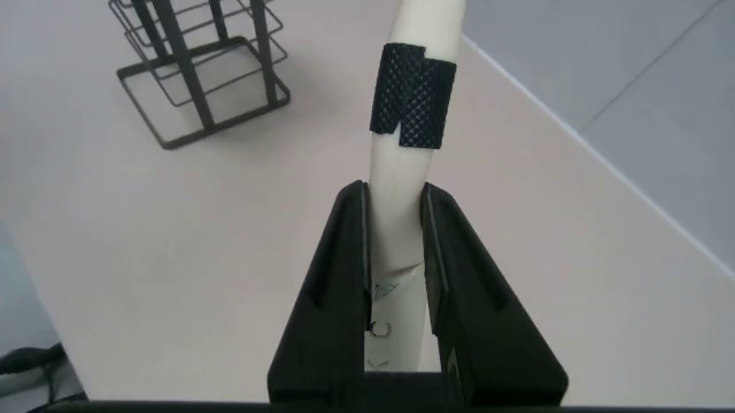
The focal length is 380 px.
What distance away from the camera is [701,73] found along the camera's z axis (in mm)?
378

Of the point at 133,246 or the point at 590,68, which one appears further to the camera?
the point at 590,68

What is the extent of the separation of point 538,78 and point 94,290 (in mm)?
572

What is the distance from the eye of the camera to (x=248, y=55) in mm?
510

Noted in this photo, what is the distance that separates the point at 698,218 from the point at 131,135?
0.66 meters

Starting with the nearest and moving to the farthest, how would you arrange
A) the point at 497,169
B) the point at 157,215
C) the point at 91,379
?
1. the point at 91,379
2. the point at 157,215
3. the point at 497,169

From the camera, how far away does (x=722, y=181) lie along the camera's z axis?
1.335ft

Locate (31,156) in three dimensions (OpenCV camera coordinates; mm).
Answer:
(-340, -52, 378)

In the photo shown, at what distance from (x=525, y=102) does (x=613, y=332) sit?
330 mm

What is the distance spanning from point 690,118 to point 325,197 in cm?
40.6

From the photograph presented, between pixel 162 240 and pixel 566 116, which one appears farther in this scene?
pixel 566 116

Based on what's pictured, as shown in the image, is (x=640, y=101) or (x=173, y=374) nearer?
(x=173, y=374)

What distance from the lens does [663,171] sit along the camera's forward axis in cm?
44.7

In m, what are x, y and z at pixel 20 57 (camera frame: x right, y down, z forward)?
(-0.403, -0.174, 0.434)

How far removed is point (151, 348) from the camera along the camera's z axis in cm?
31.8

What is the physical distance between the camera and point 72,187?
37.1cm

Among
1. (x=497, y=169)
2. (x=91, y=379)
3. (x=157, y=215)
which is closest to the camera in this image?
(x=91, y=379)

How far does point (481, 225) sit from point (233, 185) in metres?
0.29

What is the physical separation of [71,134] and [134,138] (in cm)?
6.2

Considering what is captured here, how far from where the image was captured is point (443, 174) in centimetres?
47.7

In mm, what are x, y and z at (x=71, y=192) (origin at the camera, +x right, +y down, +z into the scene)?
(-292, -15, 369)

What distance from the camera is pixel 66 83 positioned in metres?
0.43

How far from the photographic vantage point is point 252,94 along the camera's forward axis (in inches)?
18.76
